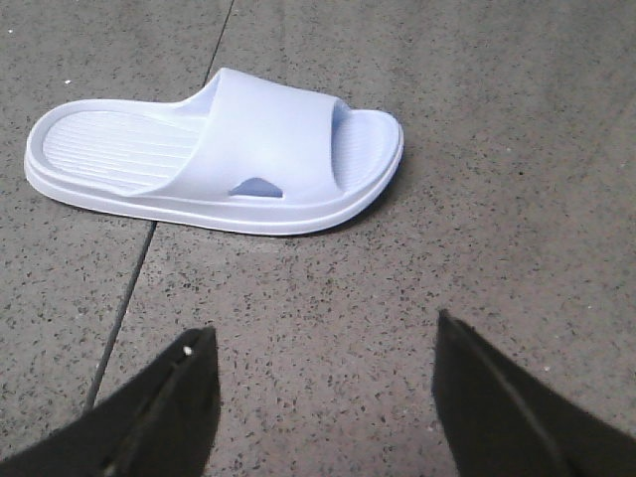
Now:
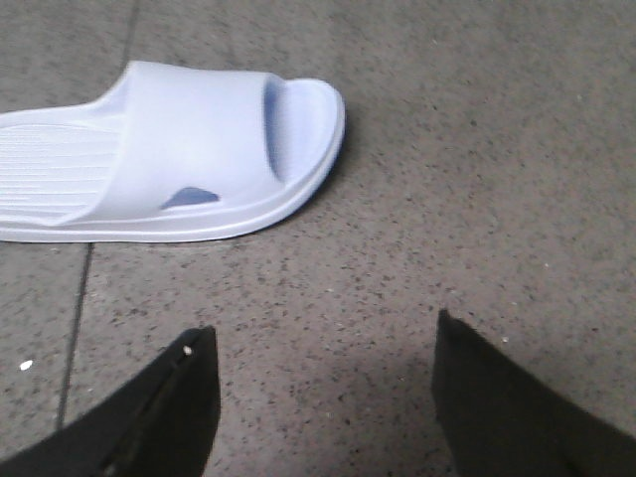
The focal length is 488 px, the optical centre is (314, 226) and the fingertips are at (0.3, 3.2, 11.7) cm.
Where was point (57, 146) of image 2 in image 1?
[139, 134]
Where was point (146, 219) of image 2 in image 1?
[213, 202]
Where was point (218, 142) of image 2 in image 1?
[289, 143]
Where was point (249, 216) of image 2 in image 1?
[306, 216]
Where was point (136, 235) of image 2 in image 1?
[199, 218]
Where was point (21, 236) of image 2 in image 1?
[92, 203]
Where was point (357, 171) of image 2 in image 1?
[408, 198]
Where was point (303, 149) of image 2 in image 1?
[362, 168]
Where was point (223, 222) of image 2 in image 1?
[281, 217]
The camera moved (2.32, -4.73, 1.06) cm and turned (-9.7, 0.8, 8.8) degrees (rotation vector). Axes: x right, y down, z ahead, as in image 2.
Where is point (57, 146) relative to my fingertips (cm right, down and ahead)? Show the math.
Same point in image 1: (139, 134)
Lens distortion: small
Without the rotation = (139, 134) rotated by (9.7, -0.8, -8.8) degrees = (104, 75)
Shift in y = 75 − 146 = -71 px
Pixels from centre = 75 − 226 = -151 px
Depth = (focal length × move down − pixels from centre × move ahead) / shift = (488 × (-4.73) − (-151) × 1.06) / (-71) = (-2308.24 − (-160.06)) / (-71) = -2148.18 / (-71) = 30.3 cm
Right of the camera ≈ -15.8 cm
Down from the camera ≈ -4.9 cm
From the fingertips = (right, down, depth) − fingertips = (-15.8, -4.9, 30.3) − (0.3, 3.2, 11.7) = (-16.1, -8.1, 18.6) cm
If I closed now, would that point be between the fingertips? no
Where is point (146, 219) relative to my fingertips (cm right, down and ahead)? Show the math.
Same point in image 1: (213, 202)
Lens distortion: small
Without the rotation = (213, 202) rotated by (9.7, -0.8, -8.8) degrees = (195, 135)
Shift in y = 135 − 219 = -84 px
Pixels from centre = 135 − 226 = -91 px
Depth = (focal length × move down − pixels from centre × move ahead) / shift = (488 × (-4.73) − (-91) × 1.06) / (-84) = (-2308.24 − (-96.46)) / (-84) = -2211.78 / (-84) = 26.3 cm
Right of the camera = (x − centre x) × depth / focal length = (146 − 314) × 26.3 / 488 = -9.1 cm
Down from the camera = (y − centre y) × depth / focal length = (219 − 226) × 26.3 / 488 = -0.4 cm
From the fingertips = (right, down, depth) − fingertips = (-9.1, -0.4, 26.3) − (0.3, 3.2, 11.7) = (-9.4, -3.6, 14.6) cm
If I closed now, would that point be between the fingertips? no
